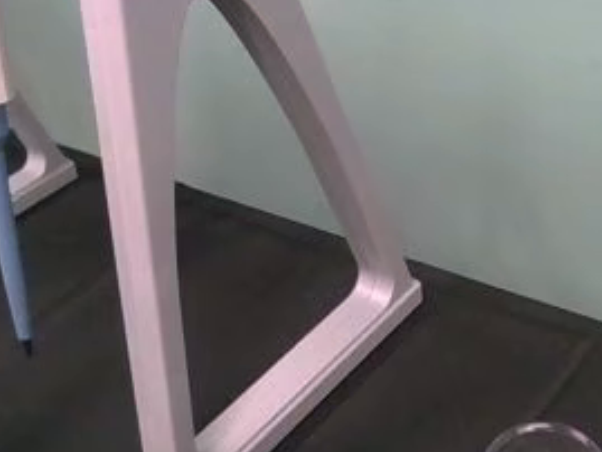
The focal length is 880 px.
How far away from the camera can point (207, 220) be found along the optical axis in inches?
20.84

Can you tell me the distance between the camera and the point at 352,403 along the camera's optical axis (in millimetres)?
387

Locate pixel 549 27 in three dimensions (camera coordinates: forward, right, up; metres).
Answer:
(0.640, 0.176, 0.139)

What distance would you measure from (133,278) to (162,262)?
0.013 m

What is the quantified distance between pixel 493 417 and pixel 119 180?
0.186 m

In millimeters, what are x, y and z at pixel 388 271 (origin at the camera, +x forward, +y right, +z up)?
(413, 41, -22)

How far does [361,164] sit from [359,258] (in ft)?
0.197

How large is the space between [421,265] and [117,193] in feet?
0.679

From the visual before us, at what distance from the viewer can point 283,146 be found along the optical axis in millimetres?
912

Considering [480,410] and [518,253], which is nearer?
[480,410]

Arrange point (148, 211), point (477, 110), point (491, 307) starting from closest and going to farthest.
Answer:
point (148, 211) → point (491, 307) → point (477, 110)

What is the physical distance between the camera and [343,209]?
388 mm

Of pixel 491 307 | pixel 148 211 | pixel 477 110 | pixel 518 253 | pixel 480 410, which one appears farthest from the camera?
pixel 518 253

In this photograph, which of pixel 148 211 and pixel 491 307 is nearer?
pixel 148 211

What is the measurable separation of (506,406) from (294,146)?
547mm

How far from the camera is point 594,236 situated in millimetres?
719

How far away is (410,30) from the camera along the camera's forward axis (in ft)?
2.375

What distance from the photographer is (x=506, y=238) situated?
2.579ft

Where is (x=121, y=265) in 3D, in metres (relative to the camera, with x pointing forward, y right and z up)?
(0.307, -0.062, -0.014)

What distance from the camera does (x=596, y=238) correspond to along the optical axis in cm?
71.9

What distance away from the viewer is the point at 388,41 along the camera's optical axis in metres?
0.746

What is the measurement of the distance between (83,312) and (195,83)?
1.671 feet

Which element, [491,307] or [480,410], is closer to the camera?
[480,410]
